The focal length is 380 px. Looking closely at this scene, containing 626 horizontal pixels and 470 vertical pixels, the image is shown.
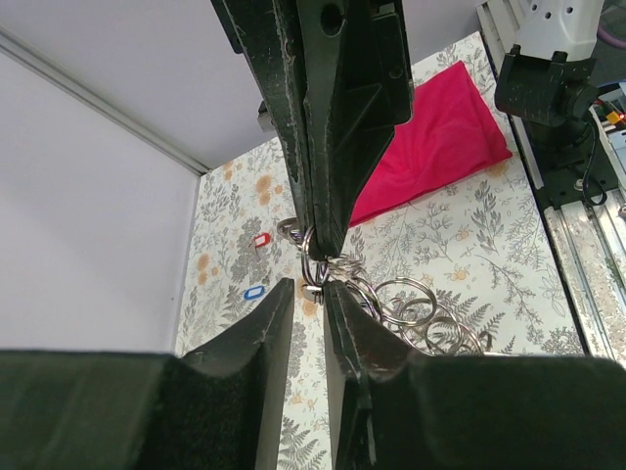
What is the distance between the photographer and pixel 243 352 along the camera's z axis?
78 millimetres

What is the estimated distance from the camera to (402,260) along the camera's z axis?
0.561 meters

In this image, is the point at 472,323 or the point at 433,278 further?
the point at 433,278

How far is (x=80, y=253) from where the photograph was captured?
71.8 centimetres

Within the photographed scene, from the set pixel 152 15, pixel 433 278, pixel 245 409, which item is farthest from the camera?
pixel 152 15

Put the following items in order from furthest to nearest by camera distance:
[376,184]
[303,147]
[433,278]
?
[376,184], [433,278], [303,147]

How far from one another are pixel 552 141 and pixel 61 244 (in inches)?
31.69

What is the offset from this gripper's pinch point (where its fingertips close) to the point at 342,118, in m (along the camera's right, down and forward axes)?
(0.015, -0.067, 0.002)

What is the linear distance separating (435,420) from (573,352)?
1.542 feet

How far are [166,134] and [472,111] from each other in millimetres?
703

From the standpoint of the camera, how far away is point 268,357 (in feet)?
0.249

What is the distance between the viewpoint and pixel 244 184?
0.871 m

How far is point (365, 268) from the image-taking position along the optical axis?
594mm

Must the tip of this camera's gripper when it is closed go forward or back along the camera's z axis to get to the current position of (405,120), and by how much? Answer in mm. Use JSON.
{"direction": "forward", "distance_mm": 29}

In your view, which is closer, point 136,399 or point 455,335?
point 136,399

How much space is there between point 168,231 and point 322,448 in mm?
609

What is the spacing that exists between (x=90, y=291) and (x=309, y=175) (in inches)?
28.58

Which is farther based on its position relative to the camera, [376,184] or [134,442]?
[376,184]

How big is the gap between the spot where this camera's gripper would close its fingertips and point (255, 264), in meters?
0.605

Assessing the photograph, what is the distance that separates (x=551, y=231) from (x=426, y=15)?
18.04 inches

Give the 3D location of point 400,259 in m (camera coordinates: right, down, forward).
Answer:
(0.126, 0.029, 0.564)

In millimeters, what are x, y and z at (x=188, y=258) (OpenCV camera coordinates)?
(-299, 42, 893)

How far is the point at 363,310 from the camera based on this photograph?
10.7cm

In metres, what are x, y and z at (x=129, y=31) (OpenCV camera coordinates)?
(-0.346, -0.388, 0.700)

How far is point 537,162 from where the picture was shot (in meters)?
0.490

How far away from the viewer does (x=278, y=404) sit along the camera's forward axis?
92 mm

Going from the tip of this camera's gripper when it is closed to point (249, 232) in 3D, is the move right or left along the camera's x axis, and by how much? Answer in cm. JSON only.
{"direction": "left", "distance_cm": 13.2}
